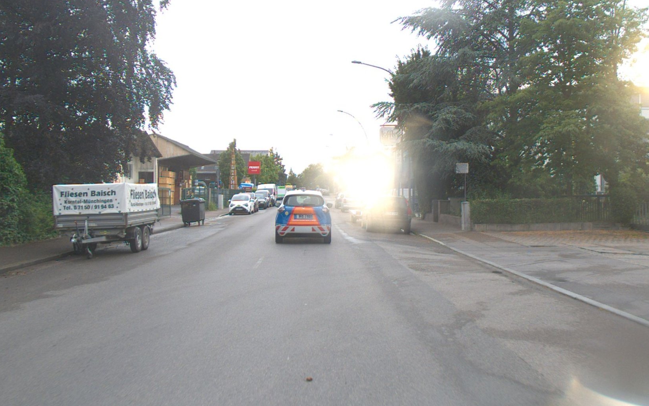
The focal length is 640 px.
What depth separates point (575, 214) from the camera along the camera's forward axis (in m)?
24.3

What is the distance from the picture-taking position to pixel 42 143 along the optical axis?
23.2 meters

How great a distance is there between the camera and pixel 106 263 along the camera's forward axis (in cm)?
1487

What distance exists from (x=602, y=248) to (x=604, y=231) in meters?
6.87

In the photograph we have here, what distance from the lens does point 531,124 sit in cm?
2623

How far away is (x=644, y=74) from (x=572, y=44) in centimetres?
362

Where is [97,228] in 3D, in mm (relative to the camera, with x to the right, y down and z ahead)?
(-5699, 608, 16125)

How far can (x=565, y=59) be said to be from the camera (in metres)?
24.9

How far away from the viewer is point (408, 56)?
107ft

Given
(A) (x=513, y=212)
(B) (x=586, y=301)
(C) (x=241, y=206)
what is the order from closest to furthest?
(B) (x=586, y=301) → (A) (x=513, y=212) → (C) (x=241, y=206)

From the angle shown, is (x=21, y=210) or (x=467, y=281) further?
(x=21, y=210)

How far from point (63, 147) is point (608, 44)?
23.3m

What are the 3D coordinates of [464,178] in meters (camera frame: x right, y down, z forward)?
(6.04, -0.99, 27.44)

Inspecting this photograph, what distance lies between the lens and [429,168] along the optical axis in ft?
107

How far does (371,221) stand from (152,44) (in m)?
10.9

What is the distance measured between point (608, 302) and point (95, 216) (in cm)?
1202

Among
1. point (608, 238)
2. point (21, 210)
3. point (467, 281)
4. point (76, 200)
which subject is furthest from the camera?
point (608, 238)

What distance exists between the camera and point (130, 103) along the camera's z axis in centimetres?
2272

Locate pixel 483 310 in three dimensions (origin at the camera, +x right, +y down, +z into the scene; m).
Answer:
(2.16, 1.38, 8.68)

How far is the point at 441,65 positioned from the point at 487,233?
7.55m

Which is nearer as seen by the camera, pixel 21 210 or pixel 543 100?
pixel 21 210

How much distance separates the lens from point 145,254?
681 inches

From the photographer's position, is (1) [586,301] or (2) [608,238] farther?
(2) [608,238]
